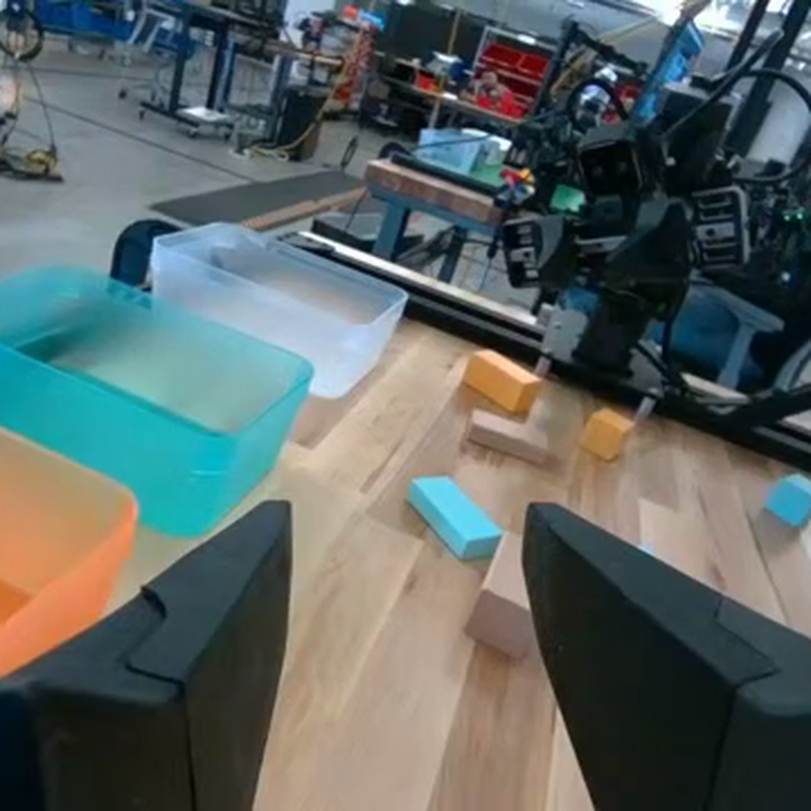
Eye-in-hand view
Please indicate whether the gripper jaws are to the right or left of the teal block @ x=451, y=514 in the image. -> left
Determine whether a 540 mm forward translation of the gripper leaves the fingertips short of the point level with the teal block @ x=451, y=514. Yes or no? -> no
